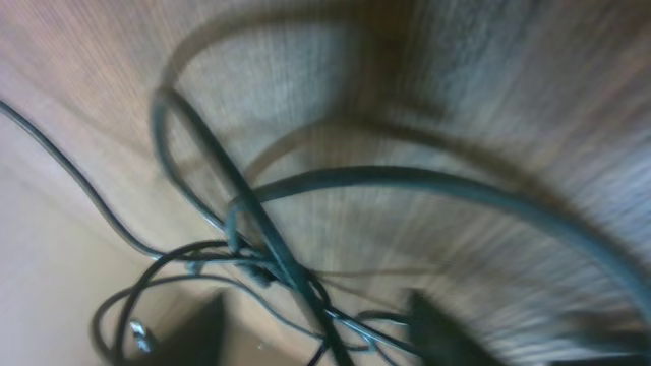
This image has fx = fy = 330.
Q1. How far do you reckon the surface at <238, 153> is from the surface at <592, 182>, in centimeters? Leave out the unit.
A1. 8.0

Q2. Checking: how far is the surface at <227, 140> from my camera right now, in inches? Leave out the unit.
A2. 3.6

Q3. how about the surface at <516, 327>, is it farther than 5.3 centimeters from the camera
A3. yes

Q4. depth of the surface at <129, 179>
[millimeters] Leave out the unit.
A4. 180

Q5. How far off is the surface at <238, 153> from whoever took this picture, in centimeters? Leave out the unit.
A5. 9.5

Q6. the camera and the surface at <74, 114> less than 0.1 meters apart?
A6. no

